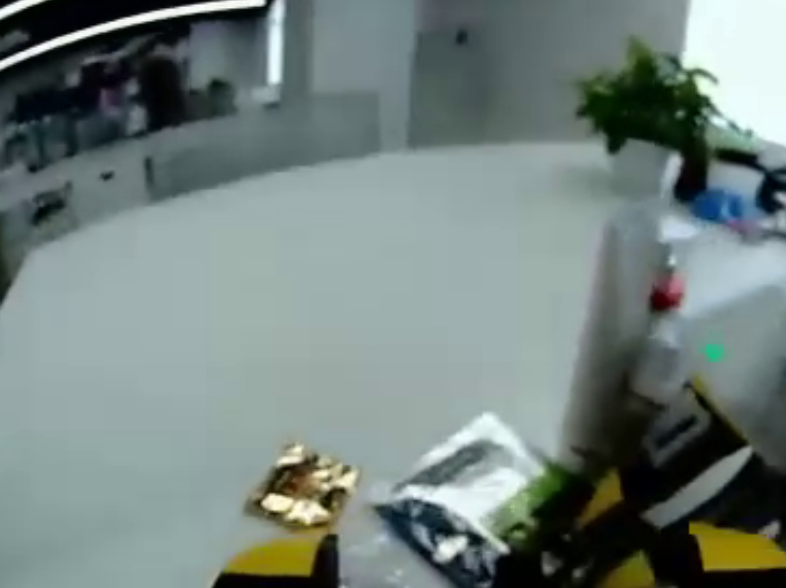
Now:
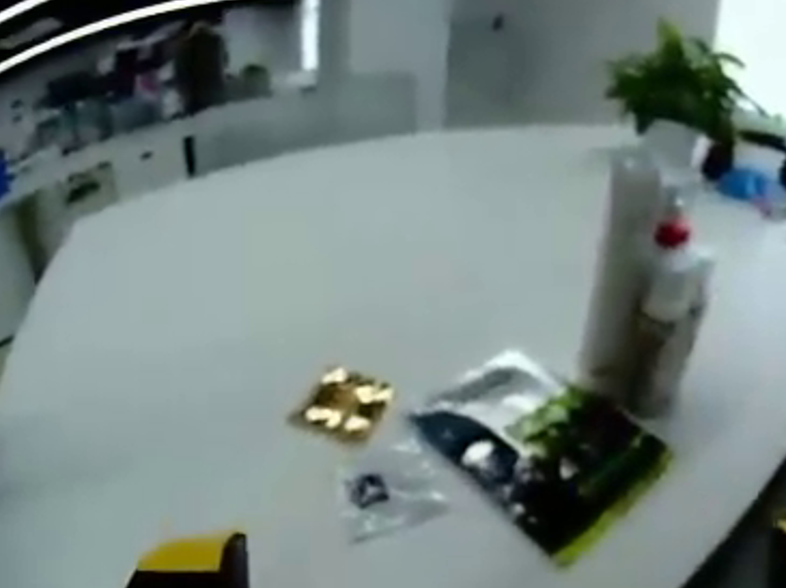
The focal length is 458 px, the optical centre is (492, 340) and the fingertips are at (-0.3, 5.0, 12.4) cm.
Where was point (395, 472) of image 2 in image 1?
[362, 573]
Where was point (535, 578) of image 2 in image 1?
out of view
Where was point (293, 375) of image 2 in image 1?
[252, 453]
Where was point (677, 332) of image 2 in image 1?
[667, 411]
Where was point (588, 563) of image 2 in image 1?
out of view
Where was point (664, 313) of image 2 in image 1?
[654, 392]
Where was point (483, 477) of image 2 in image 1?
[458, 576]
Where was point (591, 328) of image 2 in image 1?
[574, 399]
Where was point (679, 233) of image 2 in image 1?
[671, 297]
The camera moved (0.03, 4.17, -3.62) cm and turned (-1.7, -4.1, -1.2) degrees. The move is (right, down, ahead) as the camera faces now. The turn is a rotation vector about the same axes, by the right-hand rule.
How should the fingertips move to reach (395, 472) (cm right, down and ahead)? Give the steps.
Match in image 1: (362, 573)
Lens distortion: too large to triangulate
Depth ≈ 27.3 cm
Right of the camera ≈ -6.1 cm
Down from the camera ≈ 8.2 cm
From the fingertips = (right, down, depth) − fingertips = (-6.1, 8.2, 27.3) − (-0.3, 5.0, 12.4) = (-5.8, 3.2, 14.9) cm
Between the fingers? no
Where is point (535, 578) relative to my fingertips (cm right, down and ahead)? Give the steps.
Match in image 1: out of view, so can't triangulate
Depth ≈ 21.8 cm
Right of the camera ≈ 2.2 cm
Down from the camera ≈ 12.5 cm
From the fingertips = (right, down, depth) − fingertips = (2.2, 12.5, 21.8) − (-0.3, 5.0, 12.4) = (2.5, 7.5, 9.4) cm
Between the fingers? no
